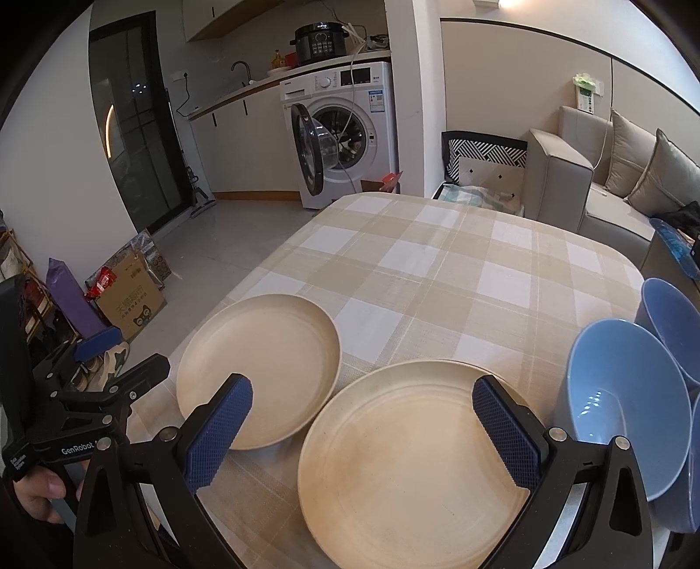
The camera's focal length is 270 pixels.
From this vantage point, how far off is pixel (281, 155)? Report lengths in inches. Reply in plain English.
The estimated depth of pixel (281, 155) from the camera is 59.1in.
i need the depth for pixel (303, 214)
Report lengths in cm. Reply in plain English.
The distance from the camera to pixel (303, 214) is 156.4cm.
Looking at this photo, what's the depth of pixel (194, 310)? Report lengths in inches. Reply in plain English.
From where the picture was taken, pixel (194, 310) is about 41.9in away.
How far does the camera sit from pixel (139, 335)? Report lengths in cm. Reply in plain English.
Pixel (139, 335) sits 97.9cm from the camera.
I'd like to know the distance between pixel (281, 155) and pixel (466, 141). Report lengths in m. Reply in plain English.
Taking depth into account, pixel (281, 155) and pixel (466, 141) are 1.176m apart.
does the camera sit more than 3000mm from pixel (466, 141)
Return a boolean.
False
